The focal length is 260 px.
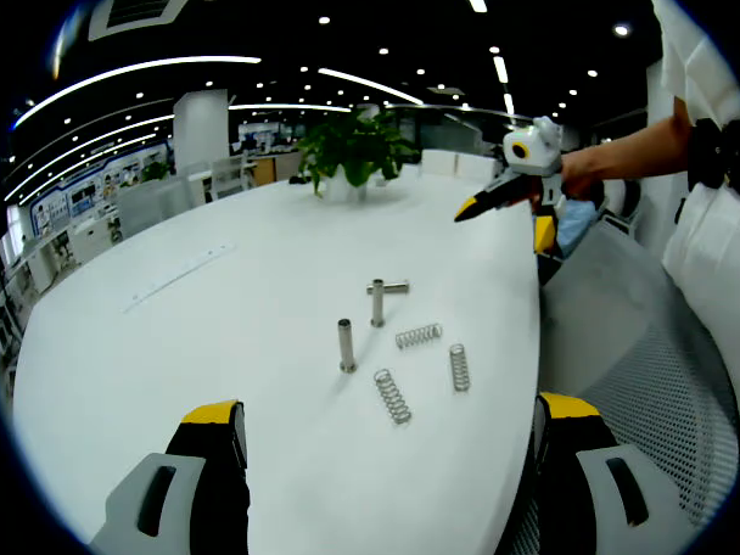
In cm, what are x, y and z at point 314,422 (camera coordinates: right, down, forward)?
(-4.9, 12.4, 19.3)

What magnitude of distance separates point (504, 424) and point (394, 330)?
16.3cm

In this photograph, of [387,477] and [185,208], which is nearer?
[387,477]

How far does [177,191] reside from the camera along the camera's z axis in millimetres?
1097

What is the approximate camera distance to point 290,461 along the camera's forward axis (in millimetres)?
158

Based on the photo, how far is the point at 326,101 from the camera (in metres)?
5.481

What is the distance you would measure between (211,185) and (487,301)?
3.200m

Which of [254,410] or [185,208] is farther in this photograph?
[185,208]

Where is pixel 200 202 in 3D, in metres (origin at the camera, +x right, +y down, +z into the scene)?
(-1.854, -0.814, 2.282)

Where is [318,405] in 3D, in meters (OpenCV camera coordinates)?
(-0.048, 0.115, 0.209)

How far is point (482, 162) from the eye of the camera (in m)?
1.423

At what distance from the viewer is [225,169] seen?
2.550 metres

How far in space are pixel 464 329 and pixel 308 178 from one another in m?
1.057

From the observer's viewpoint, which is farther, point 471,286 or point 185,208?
point 185,208

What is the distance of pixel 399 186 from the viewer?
106.0 centimetres

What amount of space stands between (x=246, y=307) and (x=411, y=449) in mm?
279

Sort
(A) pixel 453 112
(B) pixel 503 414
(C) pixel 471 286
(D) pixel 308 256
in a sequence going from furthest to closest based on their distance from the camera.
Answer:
(A) pixel 453 112 > (D) pixel 308 256 > (C) pixel 471 286 > (B) pixel 503 414

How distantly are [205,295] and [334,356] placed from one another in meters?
0.253

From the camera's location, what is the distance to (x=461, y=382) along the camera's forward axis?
0.222 metres

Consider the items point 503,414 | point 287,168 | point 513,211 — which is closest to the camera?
point 503,414

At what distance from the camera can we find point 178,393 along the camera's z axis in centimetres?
19.8

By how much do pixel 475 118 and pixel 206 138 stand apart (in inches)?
241.81

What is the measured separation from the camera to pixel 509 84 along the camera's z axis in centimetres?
365.3
